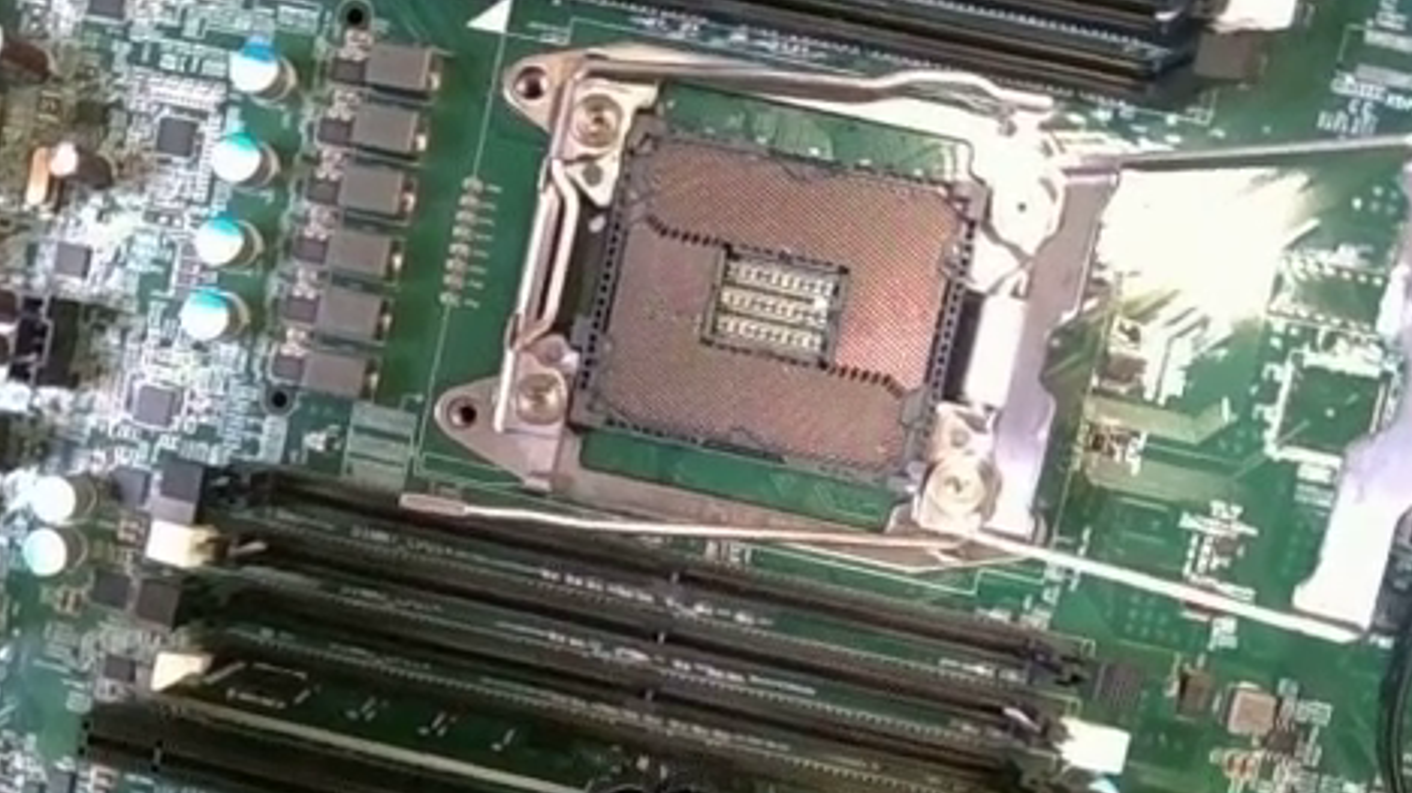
[request] Does a 2 centimeters opening suffice to grasp the empty square CPU socket seen at (x=767, y=318) across its width?
[reply] No
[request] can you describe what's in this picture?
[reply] a close-up of a green motherboard with an open, empty cpu socket in a metal frame, dark memory slots above and below it, and lots of small components on the left.
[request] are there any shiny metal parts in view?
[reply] yes, there are
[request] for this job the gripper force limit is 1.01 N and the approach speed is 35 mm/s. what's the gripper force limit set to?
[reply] the gripper force limit is 1.01 N.
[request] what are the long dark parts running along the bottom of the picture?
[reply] memory slots
